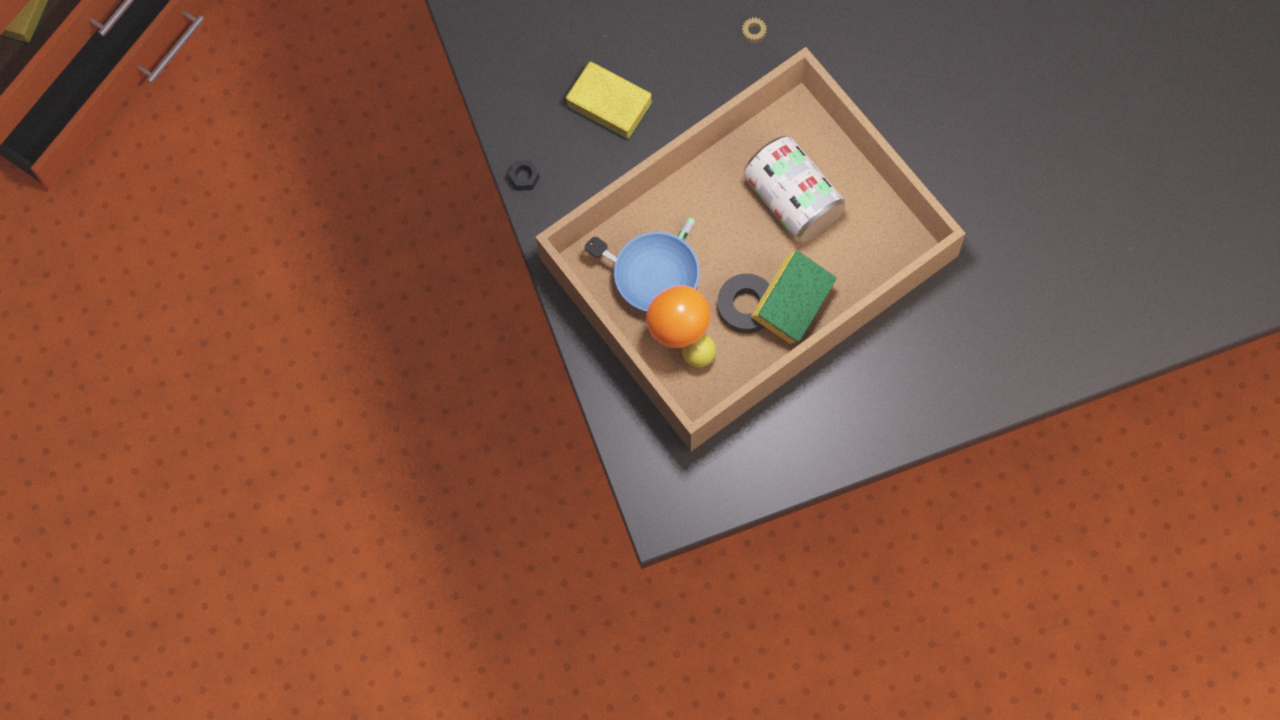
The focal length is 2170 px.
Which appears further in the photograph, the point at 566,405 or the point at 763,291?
the point at 566,405

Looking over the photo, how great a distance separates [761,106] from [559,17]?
282 millimetres

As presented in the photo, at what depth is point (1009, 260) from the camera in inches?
101.93

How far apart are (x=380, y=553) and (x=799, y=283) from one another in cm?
98.0

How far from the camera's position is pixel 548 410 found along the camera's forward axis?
329.4cm

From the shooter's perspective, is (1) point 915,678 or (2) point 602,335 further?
(1) point 915,678

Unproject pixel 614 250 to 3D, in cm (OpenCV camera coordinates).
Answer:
(-3.1, -13.1, 260.3)

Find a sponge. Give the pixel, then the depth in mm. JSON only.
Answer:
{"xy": [609, 101], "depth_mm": 2631}

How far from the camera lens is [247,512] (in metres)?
3.258

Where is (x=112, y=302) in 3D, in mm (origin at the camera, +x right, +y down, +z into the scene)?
(-818, -89, 3366)

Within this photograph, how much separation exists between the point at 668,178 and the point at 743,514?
426 millimetres

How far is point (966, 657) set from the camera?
3162 mm

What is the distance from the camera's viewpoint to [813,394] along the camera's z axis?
8.351 feet

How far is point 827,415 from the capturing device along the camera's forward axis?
99.88 inches

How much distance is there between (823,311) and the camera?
2.573 meters

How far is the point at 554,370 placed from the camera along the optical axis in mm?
3313

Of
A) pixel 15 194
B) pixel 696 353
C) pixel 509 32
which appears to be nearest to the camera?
pixel 696 353

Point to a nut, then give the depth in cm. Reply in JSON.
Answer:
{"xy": [522, 167], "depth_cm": 263.2}

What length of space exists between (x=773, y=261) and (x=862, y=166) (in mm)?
164
